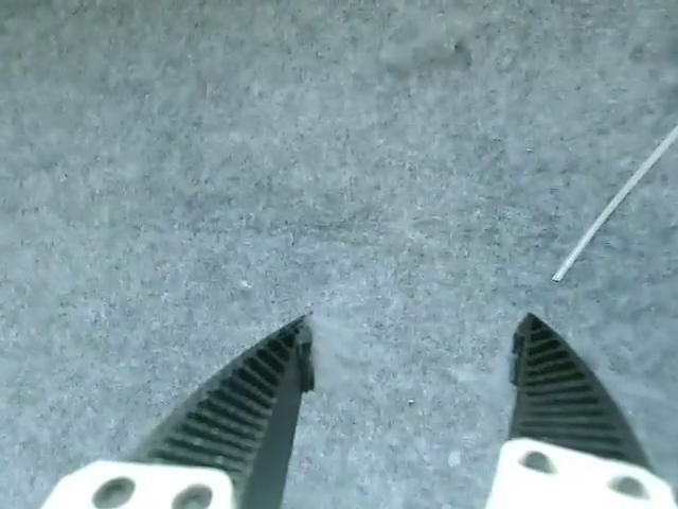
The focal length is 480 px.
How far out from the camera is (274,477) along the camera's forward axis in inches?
3.78

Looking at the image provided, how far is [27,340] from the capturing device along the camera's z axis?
280mm

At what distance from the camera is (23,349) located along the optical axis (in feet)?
0.92

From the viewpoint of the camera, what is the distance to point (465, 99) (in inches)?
9.02

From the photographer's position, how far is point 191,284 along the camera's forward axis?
0.26 m

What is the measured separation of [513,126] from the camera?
8.70 inches

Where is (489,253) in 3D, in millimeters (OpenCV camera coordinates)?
(68, 0, 215)

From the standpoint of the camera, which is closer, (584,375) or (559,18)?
(584,375)

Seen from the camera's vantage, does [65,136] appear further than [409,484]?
Yes

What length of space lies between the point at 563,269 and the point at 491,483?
0.10 meters

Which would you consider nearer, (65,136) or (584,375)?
(584,375)

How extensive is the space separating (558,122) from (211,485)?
20.8 cm

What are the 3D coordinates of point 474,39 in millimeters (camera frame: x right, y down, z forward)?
(65, -104, 233)

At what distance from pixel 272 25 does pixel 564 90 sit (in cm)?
15.5

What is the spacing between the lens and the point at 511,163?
0.22m

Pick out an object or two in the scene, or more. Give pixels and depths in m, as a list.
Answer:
- table (212, 158): 0.263 m

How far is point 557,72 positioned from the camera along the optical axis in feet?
0.72

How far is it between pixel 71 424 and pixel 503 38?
11.81 inches
